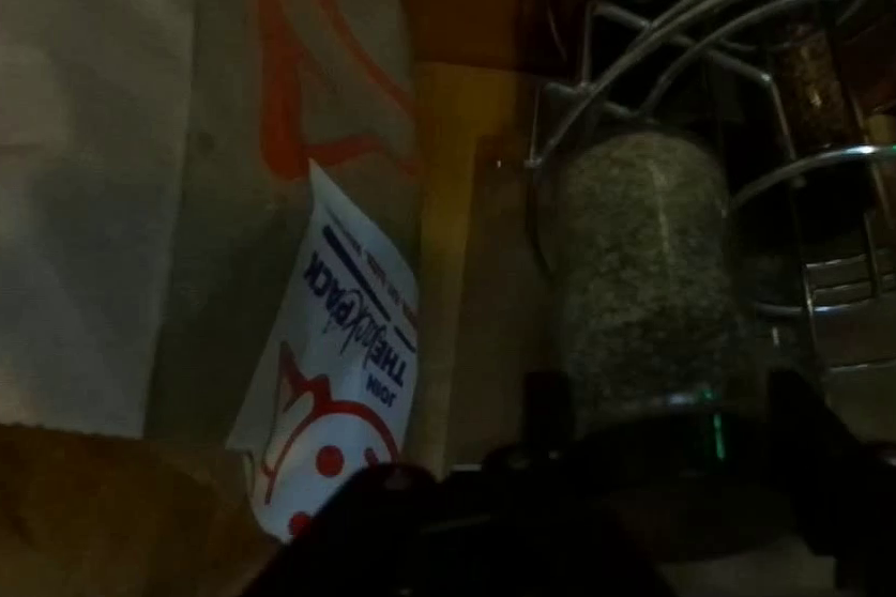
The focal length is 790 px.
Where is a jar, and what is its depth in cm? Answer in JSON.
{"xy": [650, 260], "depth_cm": 16.2}
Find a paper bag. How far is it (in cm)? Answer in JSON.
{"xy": [24, 163], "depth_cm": 13.1}
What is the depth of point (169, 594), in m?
0.237
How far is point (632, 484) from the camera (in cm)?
13.6
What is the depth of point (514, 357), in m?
0.325
